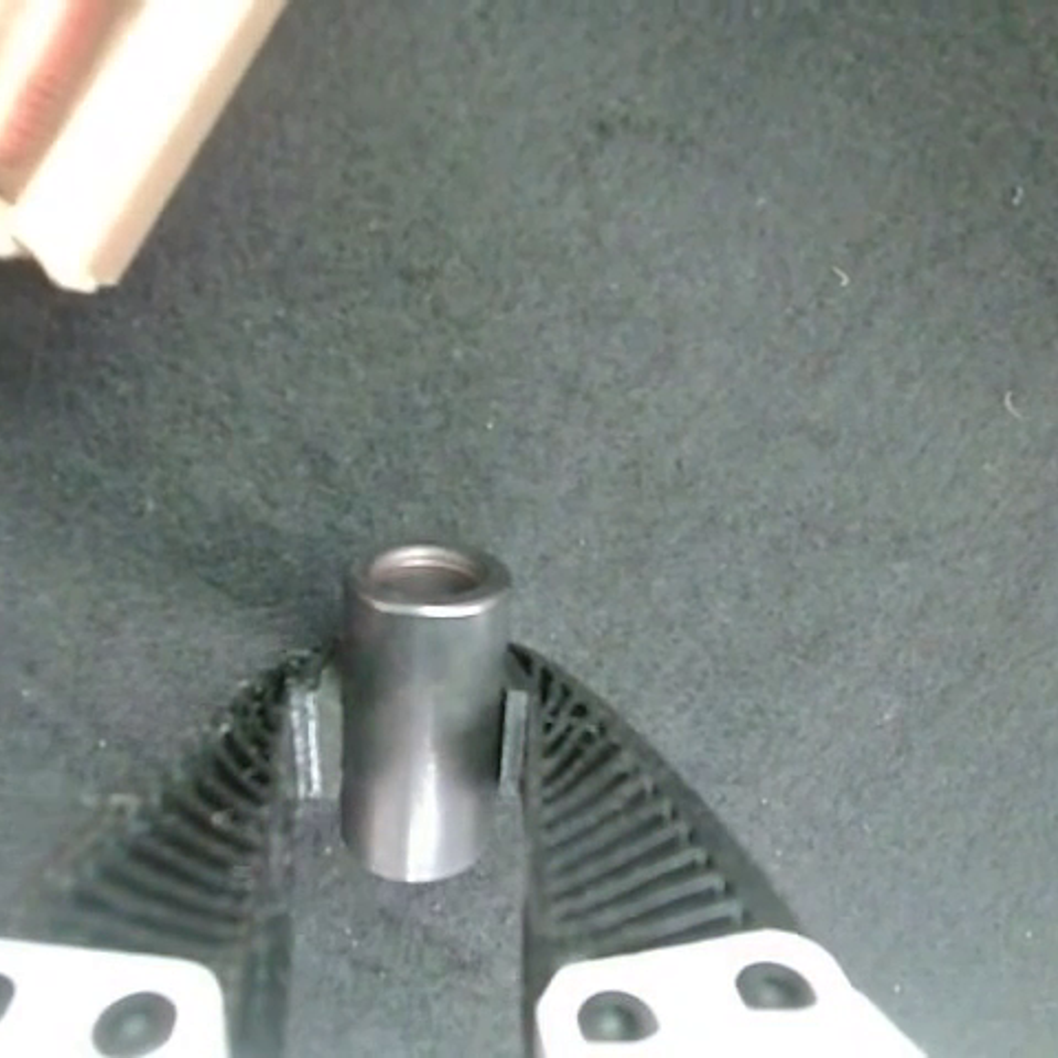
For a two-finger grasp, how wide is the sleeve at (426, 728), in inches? 0.8
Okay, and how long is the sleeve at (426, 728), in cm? 4.1
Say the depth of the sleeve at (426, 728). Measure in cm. 11.7
